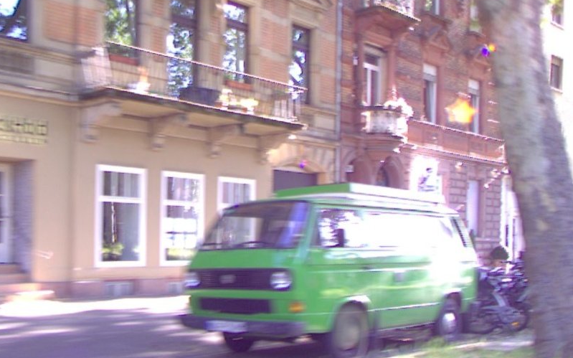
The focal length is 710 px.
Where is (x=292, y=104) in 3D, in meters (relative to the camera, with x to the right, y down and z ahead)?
(0.10, -2.00, 20.62)

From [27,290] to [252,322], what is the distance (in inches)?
295

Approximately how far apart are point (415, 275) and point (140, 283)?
8354mm

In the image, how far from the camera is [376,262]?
858cm

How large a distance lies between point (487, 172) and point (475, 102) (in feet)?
9.07

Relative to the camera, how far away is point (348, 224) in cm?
803

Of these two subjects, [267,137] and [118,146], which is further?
[267,137]

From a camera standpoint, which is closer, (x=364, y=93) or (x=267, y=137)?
(x=267, y=137)

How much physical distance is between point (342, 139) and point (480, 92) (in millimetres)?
10102

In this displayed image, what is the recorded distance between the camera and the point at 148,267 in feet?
52.8

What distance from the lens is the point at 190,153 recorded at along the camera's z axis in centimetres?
1729

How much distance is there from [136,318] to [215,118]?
7.21 meters

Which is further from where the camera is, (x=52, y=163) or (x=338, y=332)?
(x=52, y=163)

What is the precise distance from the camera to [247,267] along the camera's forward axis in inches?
304

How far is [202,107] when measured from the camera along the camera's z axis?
16124mm

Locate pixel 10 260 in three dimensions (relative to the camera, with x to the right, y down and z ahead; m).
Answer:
(-5.86, 1.64, 14.42)

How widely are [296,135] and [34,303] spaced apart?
9.83 m

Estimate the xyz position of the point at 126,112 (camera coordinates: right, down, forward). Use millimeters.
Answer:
(-3582, -1466, 15831)

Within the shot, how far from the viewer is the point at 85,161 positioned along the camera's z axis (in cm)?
1491

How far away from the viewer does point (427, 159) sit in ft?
82.0

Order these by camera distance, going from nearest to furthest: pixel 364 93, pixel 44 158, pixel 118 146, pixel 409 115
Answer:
pixel 44 158 → pixel 118 146 → pixel 364 93 → pixel 409 115

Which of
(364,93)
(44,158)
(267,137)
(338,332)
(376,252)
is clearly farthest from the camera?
(364,93)

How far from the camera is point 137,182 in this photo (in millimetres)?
16365
